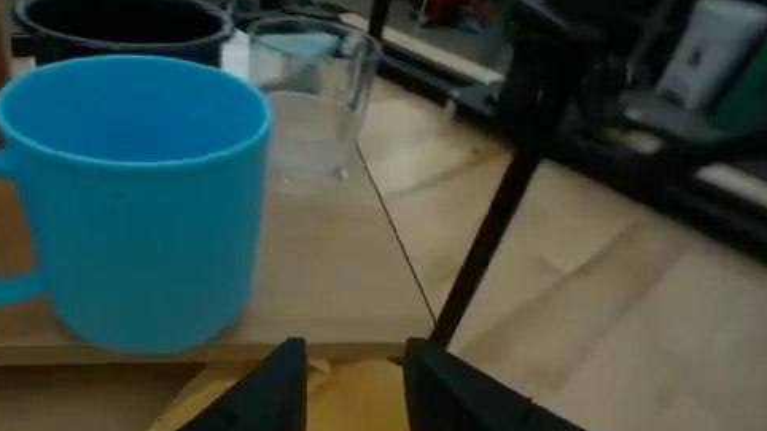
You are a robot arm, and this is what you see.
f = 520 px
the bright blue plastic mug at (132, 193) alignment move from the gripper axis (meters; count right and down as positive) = [-0.063, -0.027]
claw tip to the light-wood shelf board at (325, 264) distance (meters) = 0.160
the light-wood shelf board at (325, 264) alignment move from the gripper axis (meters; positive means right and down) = [-0.005, 0.030]
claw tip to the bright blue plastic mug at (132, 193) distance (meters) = 0.086
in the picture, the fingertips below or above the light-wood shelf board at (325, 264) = below
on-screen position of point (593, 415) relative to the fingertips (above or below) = below
